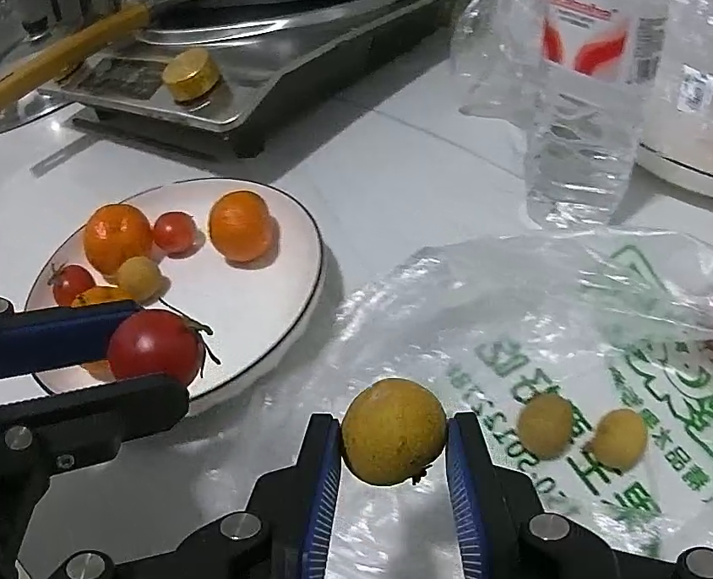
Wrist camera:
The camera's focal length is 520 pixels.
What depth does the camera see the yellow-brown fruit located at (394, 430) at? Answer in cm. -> About 11.3 cm
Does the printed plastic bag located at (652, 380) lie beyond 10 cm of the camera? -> Yep
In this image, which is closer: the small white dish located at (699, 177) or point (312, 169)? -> The small white dish located at (699, 177)
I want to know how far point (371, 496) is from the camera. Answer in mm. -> About 205 mm
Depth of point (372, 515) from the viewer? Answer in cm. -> About 19.9 cm
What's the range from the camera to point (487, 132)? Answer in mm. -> About 414 mm
